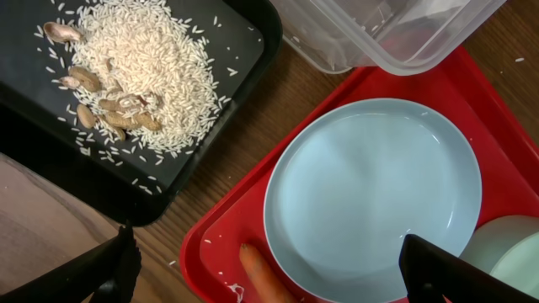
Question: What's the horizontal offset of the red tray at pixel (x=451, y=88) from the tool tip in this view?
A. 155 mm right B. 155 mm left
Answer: A

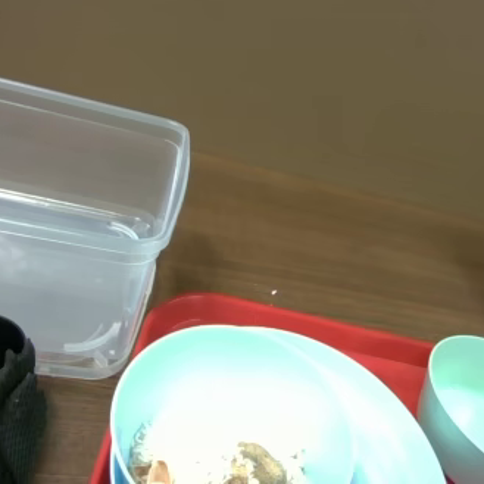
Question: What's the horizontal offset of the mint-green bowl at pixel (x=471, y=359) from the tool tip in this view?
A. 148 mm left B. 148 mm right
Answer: B

